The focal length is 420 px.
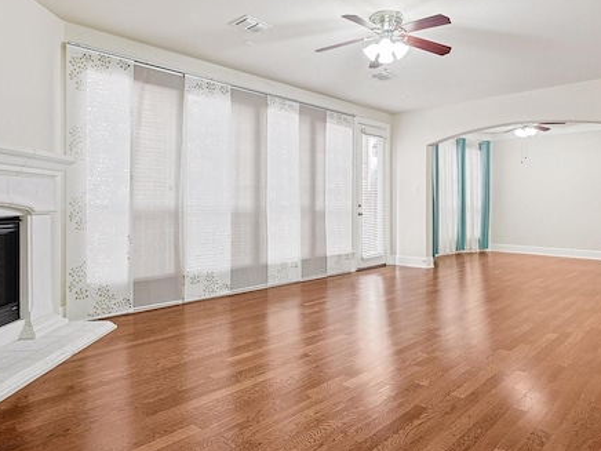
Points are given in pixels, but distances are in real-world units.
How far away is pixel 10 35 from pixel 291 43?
243cm

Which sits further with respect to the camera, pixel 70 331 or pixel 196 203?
pixel 196 203

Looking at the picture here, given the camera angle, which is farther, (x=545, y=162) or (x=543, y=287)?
(x=545, y=162)

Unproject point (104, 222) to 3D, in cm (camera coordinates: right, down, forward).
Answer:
(-191, -3, 417)

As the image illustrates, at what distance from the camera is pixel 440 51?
3.62 meters

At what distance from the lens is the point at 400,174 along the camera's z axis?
7744 millimetres

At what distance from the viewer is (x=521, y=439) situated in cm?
202

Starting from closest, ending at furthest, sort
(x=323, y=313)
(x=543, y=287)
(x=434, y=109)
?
(x=323, y=313) → (x=543, y=287) → (x=434, y=109)

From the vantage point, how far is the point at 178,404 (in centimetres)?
242

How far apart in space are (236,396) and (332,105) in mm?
5045

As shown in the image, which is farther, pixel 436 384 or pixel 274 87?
pixel 274 87

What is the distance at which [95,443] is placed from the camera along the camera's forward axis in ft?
6.68

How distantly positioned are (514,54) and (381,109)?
303 cm

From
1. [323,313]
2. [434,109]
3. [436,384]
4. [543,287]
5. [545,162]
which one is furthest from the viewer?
[545,162]

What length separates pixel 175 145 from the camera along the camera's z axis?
4655mm

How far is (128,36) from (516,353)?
4519 millimetres

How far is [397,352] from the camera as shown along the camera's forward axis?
3.21m

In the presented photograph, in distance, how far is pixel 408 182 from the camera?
762 centimetres

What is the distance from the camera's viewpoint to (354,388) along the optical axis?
2.60m

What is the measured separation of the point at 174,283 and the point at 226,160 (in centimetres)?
156

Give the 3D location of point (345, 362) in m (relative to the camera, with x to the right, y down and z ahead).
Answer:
(0.32, 0.96, 3.04)

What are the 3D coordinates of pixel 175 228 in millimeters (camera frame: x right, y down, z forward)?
(-1366, 22, 4688)

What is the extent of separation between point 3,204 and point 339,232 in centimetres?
457
